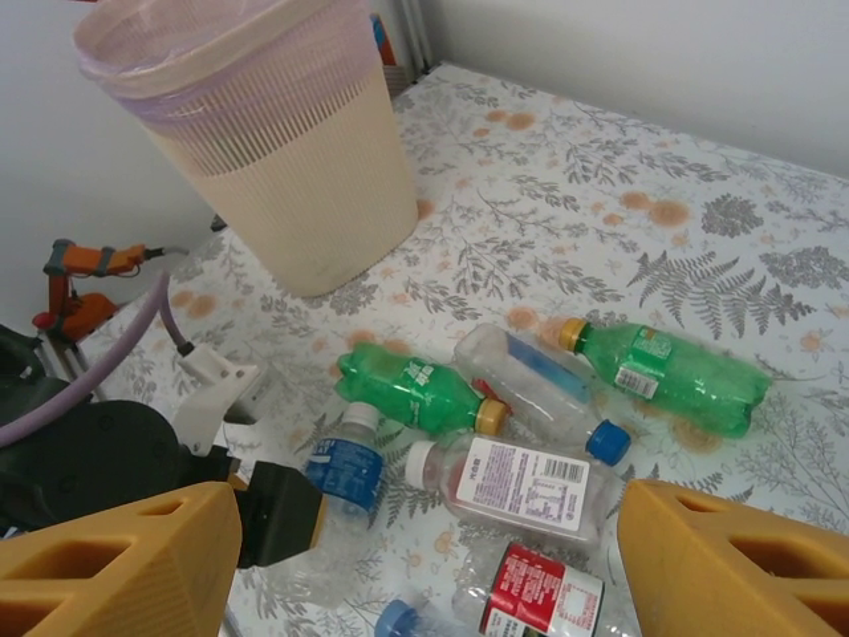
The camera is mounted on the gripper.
Operator: In 'from the camera, the green bottle at 714,390 is on the ___ of the white-capped bottle at 346,463', which option is correct, left or right?
1: right 2: left
Robot: 1
Operator: When swapping the white-capped bottle at 346,463 and the green bottle at 714,390, which object travels toward the right of the frame: the white-capped bottle at 346,463 or the green bottle at 714,390?
1: the white-capped bottle 2: the green bottle
Robot: 1
